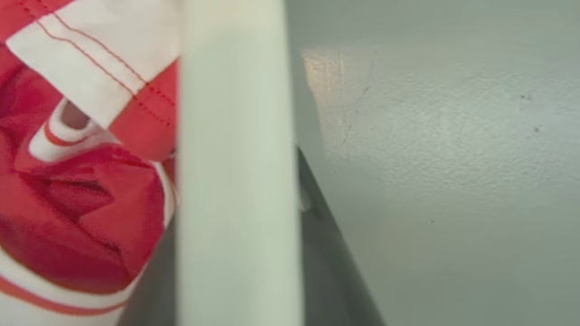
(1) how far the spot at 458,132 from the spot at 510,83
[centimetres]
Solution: 3.1
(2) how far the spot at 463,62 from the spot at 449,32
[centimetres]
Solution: 1.5
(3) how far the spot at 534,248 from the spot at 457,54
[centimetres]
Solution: 8.9
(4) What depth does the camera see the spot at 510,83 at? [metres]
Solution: 0.196
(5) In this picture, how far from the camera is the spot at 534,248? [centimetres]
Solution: 19.1
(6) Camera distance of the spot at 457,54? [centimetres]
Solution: 19.8
